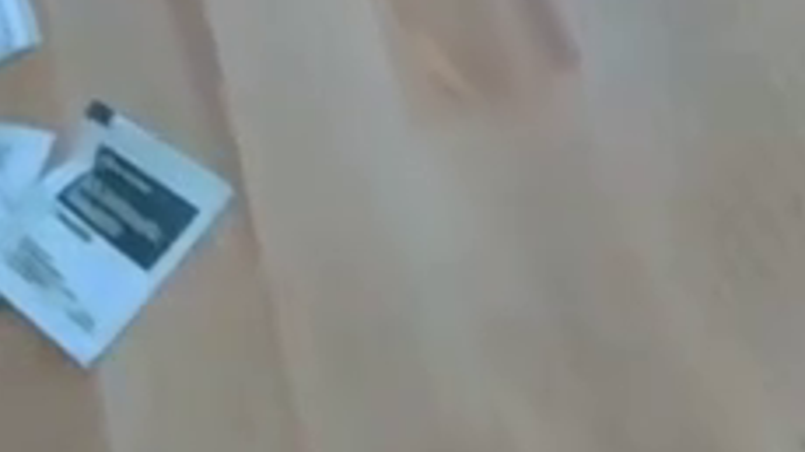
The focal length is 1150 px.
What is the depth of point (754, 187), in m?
0.242
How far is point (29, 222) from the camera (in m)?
0.293
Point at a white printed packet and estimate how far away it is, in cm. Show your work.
Pixel: (120, 211)
Edge pixels: (32, 317), (168, 143)
Size in the image = sqrt((168 - 32)**2 + (317 - 143)**2) = 221 px
Actual size ~ 5.5 cm
Distance = focal length * actual size / size in the image = 1150 * 5.5 / 221 = 28.6 cm
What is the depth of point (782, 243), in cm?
23.5
